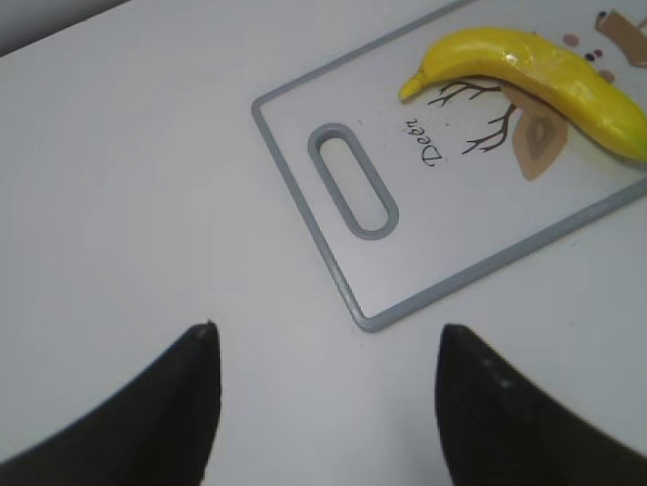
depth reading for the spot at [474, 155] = 40 cm.
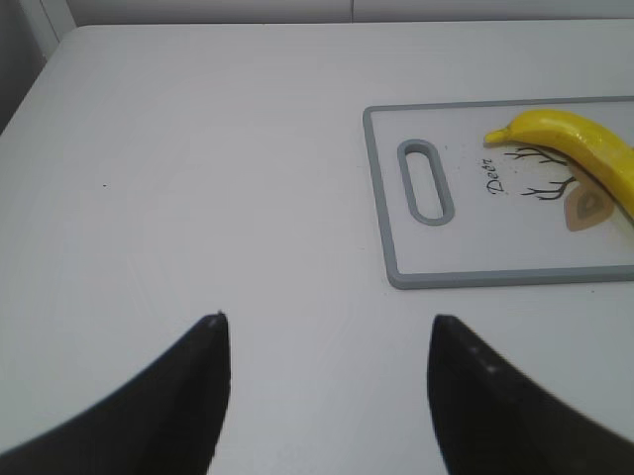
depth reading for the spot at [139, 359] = 35 cm.
